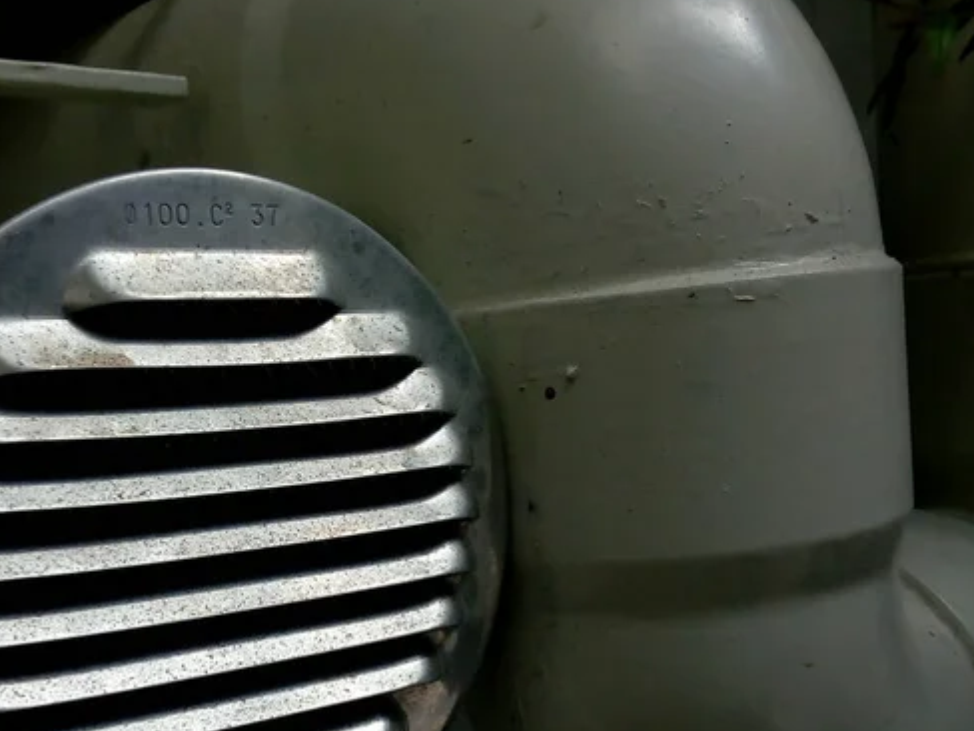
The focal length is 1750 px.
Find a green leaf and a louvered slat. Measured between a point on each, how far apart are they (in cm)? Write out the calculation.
Green leaf: at (895, 76), depth ≈ 48.9 cm
Louvered slat: at (170, 608), depth ≈ 27.4 cm
Difference in the image plane ≈ 21.6 cm
Depth difference = 48.9 - 27.4 = 21.5 cm
Distance = sqrt(difference in the image plane^2 + depth difference^2) = sqrt(21.6^2 + 21.5^2) = 30.5 cm
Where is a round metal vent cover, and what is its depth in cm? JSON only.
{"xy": [164, 536], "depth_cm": 27.4}
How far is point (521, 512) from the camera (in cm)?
31.7
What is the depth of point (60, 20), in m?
0.47
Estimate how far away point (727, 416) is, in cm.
29.7
